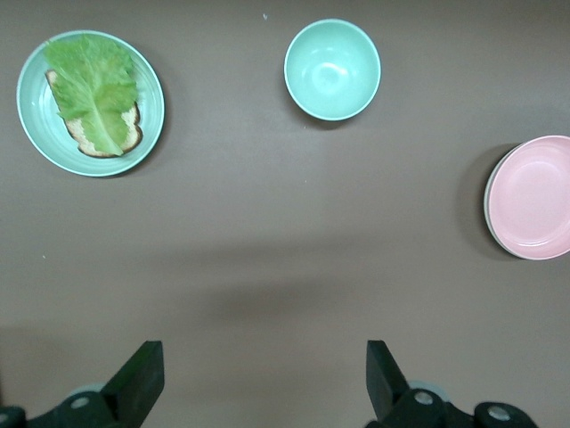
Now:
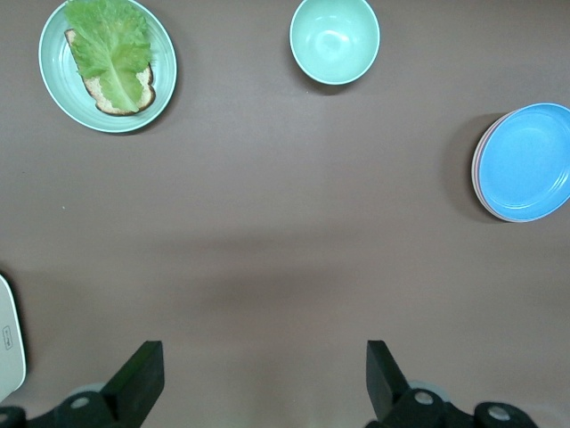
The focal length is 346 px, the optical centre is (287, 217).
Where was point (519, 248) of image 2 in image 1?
[539, 287]
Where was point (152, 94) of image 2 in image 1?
[139, 134]
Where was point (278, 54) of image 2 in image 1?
[272, 89]
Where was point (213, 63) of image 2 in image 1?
[203, 100]
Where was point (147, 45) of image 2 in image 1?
[132, 84]
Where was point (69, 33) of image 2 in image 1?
[50, 74]
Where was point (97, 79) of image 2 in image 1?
[79, 121]
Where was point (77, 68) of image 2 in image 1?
[59, 109]
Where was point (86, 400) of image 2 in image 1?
on the gripper
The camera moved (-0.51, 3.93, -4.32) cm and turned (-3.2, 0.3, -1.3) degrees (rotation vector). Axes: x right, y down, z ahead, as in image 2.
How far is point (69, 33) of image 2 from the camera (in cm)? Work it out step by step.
Match in image 1: (50, 74)
Lens distortion: small
Corrected for the turn = (50, 74) rotated by (3.2, -0.3, 1.3) degrees = (45, 45)
Shift in x = 45 - 69 = -24 px
Pixels from centre = 45 - 287 = -242 px
Depth = (focal length · move right - pixels from centre · move ahead) / shift = (346 · (-0.51) - (-242) · (-4.32)) / (-24) = (-176.46 - 1045.44) / (-24) = -1221.9 / (-24) = 50.9 cm
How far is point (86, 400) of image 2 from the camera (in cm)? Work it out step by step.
Match in image 1: it moves with the camera, so can't triangulate
Depth by eye ≈ 10.4 cm
